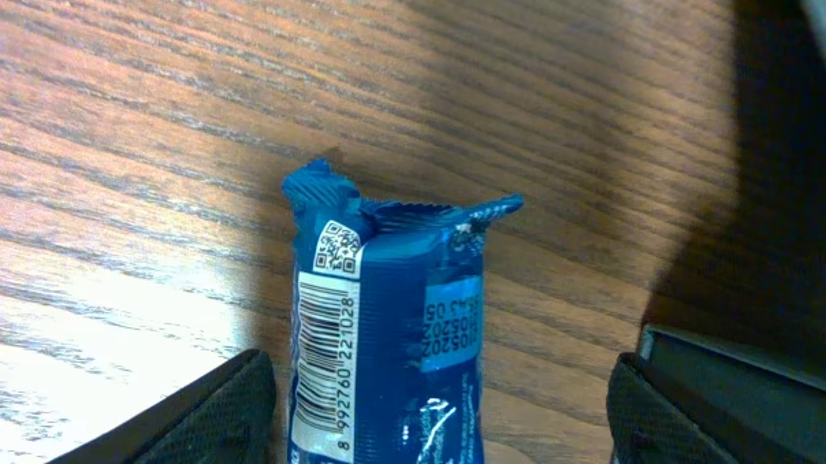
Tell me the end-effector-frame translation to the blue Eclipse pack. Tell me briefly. I'd say 9 mm left, 20 mm up and 2 mm back.
